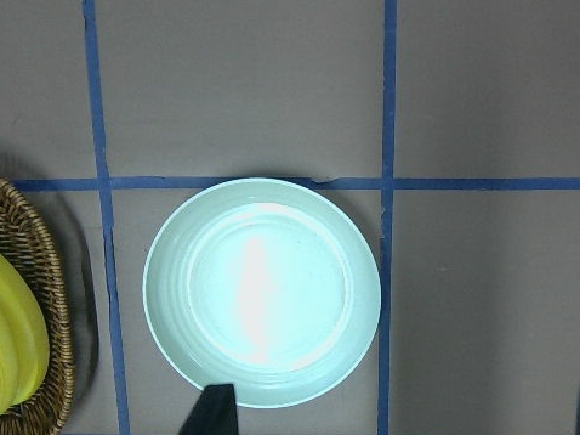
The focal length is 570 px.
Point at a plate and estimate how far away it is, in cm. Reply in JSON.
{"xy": [262, 280], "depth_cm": 48.5}
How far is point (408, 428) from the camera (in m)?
0.520
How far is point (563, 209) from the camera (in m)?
0.480
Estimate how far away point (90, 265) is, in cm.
48.9
